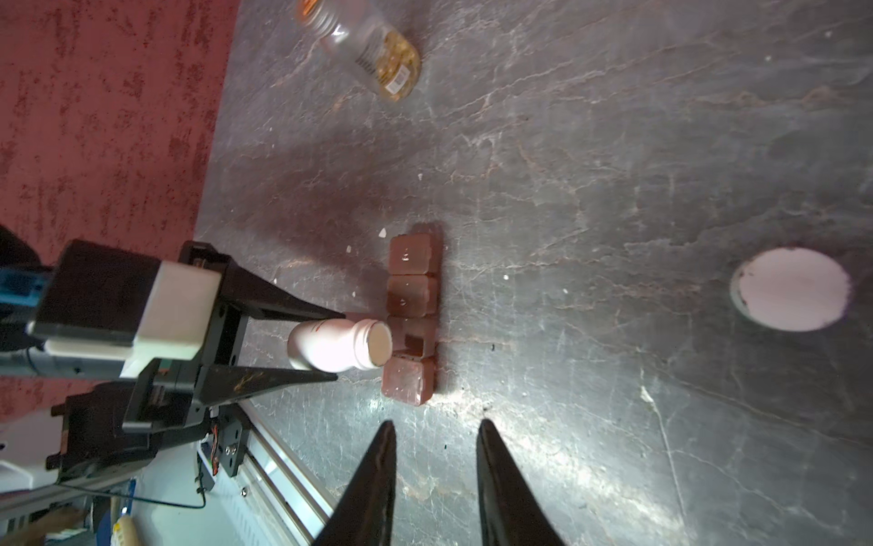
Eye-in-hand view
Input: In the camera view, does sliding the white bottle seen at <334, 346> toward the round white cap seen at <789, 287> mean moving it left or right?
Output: Right
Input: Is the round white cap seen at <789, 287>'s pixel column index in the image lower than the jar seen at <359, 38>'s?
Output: No
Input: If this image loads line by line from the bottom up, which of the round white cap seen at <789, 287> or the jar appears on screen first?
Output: The round white cap
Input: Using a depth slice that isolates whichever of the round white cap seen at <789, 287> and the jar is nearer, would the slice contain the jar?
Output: No
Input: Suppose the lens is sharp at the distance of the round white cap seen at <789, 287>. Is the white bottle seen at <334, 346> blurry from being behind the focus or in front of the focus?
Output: Behind the focus
